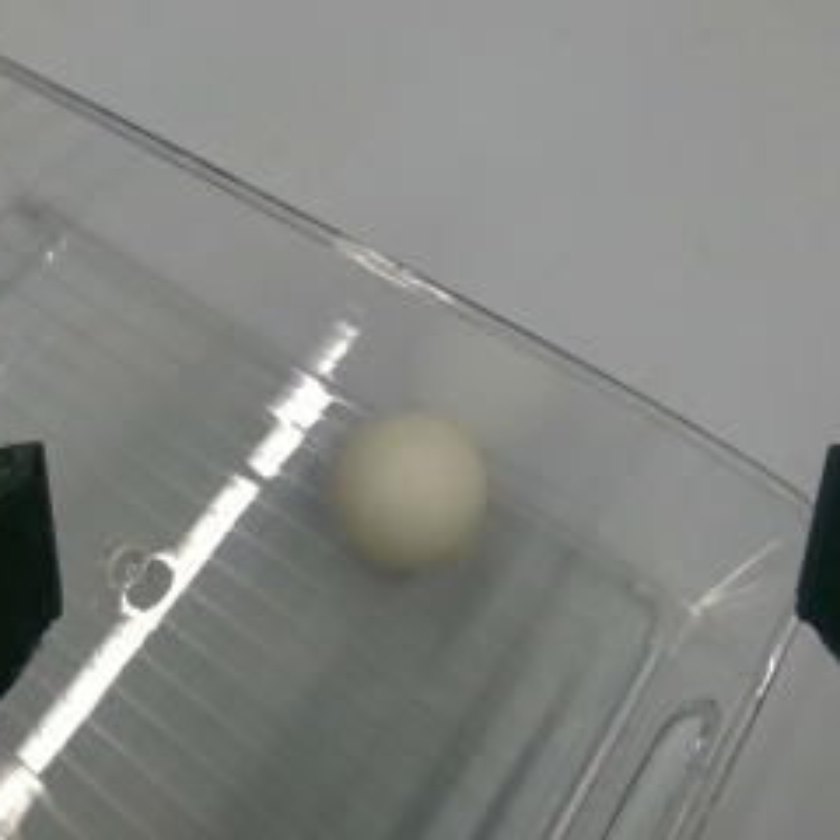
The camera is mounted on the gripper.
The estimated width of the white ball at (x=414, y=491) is 4.1 centimetres.
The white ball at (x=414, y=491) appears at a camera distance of 18.9 centimetres.
